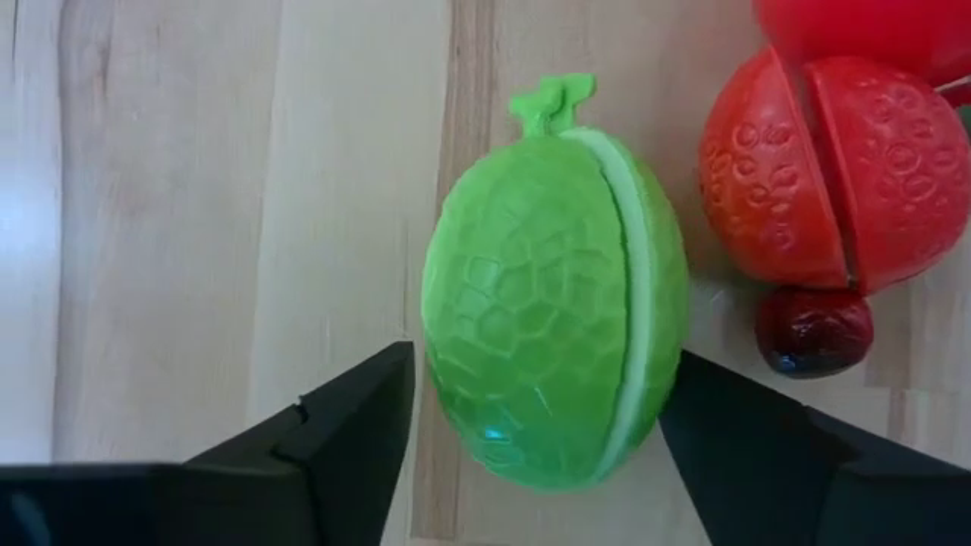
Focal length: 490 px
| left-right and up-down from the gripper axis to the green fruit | Right 0.0 inches, up 1.0 inches. |
